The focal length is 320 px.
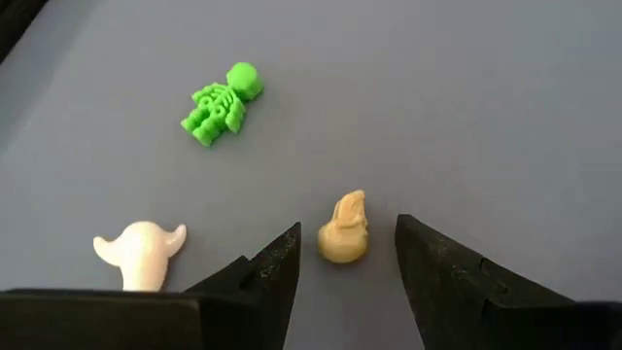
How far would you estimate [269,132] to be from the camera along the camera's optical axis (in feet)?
0.402

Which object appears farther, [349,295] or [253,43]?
[253,43]

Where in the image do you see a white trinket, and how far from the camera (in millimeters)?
[141,250], 100 millimeters

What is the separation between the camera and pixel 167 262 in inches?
4.12

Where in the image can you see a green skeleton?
(223, 105)

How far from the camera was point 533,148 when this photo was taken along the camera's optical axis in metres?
0.117

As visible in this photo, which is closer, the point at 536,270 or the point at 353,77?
the point at 536,270

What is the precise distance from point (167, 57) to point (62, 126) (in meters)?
0.051

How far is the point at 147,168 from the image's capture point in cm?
12.0

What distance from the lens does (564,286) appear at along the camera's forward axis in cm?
10.2

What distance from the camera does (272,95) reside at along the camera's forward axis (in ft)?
0.418

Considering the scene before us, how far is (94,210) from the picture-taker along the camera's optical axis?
4.55 inches

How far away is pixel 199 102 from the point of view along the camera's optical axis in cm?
11.7

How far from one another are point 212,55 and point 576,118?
14.8cm

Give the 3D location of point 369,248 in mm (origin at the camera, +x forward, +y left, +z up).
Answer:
(108, -19, -24)

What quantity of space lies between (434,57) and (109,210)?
0.141 metres

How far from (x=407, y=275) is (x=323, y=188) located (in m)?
0.041

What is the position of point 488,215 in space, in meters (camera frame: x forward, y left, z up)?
(0.110, -0.061, -0.013)

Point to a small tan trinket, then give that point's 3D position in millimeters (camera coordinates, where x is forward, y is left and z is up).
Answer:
(342, 233), at (98, -9, -17)

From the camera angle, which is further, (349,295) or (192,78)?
(192,78)
